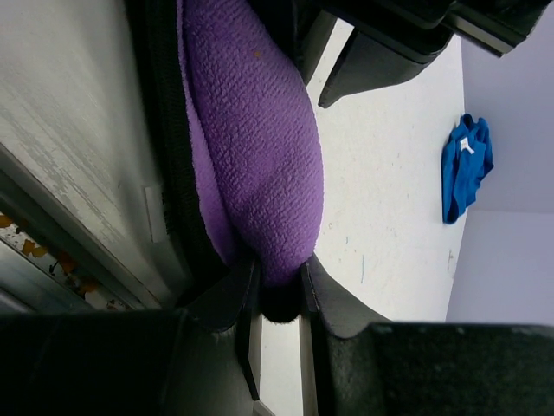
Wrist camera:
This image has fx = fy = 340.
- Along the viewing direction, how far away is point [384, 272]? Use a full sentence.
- Along the camera's viewing axis, point [384, 272] is 338 millimetres out.
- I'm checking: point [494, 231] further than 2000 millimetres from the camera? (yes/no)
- No
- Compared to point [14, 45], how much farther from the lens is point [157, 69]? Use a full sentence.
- Behind point [14, 45], at a greater camera distance, sits point [157, 69], by 25 millimetres.
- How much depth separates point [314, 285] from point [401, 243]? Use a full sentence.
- The extra depth of point [401, 243] over point [314, 285] is 280 millimetres.
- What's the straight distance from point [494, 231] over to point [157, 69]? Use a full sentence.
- The straight-line distance between point [494, 231] and point [157, 69] is 905 millimetres.
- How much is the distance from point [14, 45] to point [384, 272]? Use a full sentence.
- Point [14, 45] and point [384, 272] sit about 320 millimetres from each other.
